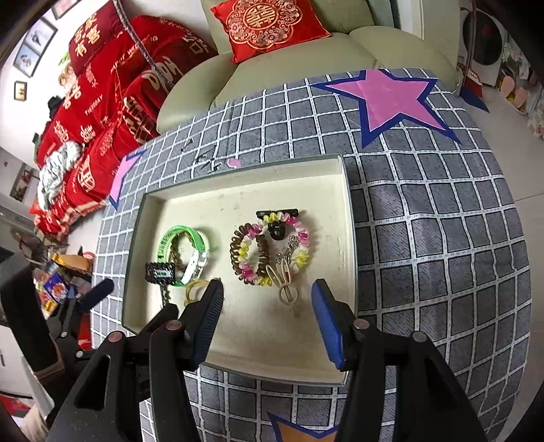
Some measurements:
- For the log: distance between the spot at pixel <194, 190> and the spot at pixel <209, 94>? I need it in cm.
- 49.3 centimetres
- The spot at pixel <394, 263> vs the spot at pixel <326, 218>, which is nearer the lens?
- the spot at pixel <394, 263>
- I need to know: is the spot at pixel <108, 212> over 56 centimetres from the camera? True or false?
- false
- Which of the spot at pixel <183, 179> and the spot at pixel <268, 188> is at the greater distance from the camera?
- the spot at pixel <183, 179>
- Compute the depth of the spot at pixel <209, 94> in camera coordinates. I need it in cm.
- 55.9 centimetres
- is the spot at pixel <194, 190> closer than 50 centimetres to the camera
True or false?
- true
- Distance, the spot at pixel <108, 212> to the spot at pixel <394, 263>? I need it in cm.
- 55.0 centimetres
- If you measured straight from the spot at pixel <268, 188> to the spot at pixel <183, 179> with a ruler, what would you get? I need it in cm.
- 15.3 centimetres
